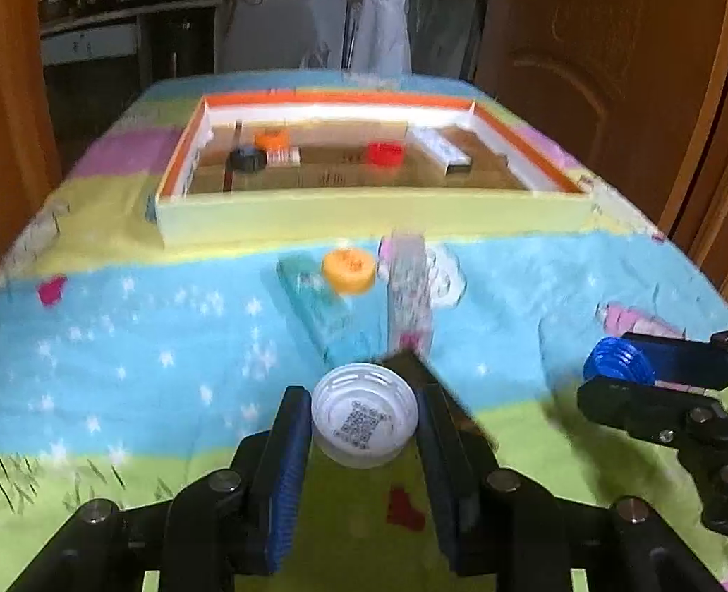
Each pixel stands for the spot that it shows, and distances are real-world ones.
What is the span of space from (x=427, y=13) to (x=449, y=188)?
5.825 ft

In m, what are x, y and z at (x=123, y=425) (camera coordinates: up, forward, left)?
(-0.054, 0.154, 0.099)

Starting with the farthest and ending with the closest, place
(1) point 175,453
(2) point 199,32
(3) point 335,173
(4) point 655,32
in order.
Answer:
1. (2) point 199,32
2. (4) point 655,32
3. (3) point 335,173
4. (1) point 175,453

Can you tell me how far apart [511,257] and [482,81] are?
3.678 ft

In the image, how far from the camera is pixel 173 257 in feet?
0.789

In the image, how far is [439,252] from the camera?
0.868 feet

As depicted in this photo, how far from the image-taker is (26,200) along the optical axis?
260 mm

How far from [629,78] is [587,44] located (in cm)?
15.0

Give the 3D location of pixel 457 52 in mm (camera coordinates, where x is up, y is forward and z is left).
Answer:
(925, 1438, -357)

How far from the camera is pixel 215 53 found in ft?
4.964

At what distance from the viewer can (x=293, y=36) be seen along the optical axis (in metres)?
1.892

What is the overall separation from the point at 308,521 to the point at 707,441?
0.133 meters

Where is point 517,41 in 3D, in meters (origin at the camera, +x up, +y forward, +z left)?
(0.658, 0.936, -0.400)

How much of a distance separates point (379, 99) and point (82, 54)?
1616 millimetres

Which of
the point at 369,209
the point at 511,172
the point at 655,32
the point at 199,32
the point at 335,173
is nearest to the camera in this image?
the point at 369,209

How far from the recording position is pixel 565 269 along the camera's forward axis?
26.7 centimetres

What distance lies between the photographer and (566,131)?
81.5 centimetres

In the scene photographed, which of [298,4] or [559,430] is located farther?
[298,4]

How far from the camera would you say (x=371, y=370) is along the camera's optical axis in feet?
0.416

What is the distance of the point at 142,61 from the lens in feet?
4.655

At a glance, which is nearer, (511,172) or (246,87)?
(511,172)

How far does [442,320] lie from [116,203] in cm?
24.6

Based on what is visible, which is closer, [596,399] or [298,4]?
[596,399]
